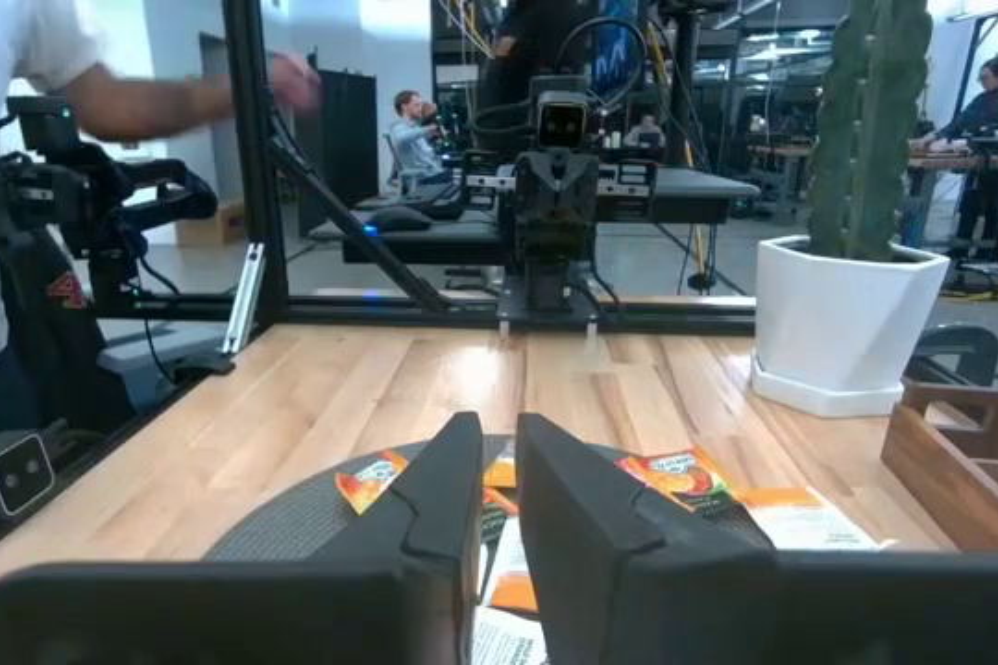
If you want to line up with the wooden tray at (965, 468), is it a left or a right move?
right
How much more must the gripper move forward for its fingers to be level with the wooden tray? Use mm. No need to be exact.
213
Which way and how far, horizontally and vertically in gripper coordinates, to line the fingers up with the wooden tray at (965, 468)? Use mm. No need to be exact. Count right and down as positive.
(304, 145)
